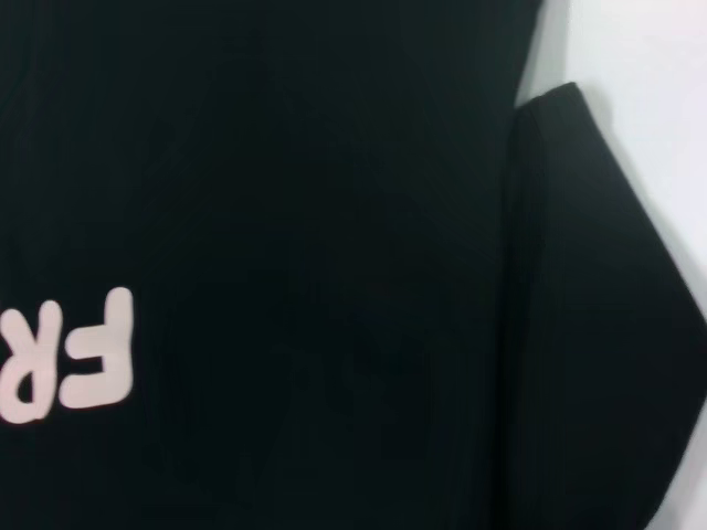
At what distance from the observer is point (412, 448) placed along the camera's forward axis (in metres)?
0.216

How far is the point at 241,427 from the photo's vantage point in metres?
0.242

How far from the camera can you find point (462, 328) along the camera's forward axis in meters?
0.222

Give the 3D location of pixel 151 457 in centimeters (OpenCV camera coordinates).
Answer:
(-7.8, 7.2, 25.2)

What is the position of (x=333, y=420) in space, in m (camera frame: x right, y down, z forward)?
(-0.009, 0.053, 0.229)

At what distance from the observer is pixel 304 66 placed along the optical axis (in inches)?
11.24

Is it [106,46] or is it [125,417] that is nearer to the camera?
[125,417]

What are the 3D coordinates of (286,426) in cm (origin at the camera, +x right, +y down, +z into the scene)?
(-2.6, 5.6, 23.5)

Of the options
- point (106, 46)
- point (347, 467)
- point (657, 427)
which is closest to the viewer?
point (657, 427)

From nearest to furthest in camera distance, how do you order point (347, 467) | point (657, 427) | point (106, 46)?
point (657, 427), point (347, 467), point (106, 46)

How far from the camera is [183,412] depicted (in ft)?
0.829

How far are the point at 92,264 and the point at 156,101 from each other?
0.081m

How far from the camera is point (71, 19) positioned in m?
0.354

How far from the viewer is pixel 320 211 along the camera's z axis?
0.258 metres

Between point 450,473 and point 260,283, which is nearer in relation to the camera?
point 450,473

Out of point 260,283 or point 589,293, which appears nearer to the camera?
point 589,293

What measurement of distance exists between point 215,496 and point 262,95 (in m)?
0.163

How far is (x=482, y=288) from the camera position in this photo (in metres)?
0.224

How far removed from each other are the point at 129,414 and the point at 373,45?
0.176m

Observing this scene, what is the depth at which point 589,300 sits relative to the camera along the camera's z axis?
0.209 m

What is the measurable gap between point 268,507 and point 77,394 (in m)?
0.099

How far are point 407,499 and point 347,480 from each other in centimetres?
2.1

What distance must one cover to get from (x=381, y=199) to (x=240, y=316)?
7.0 centimetres
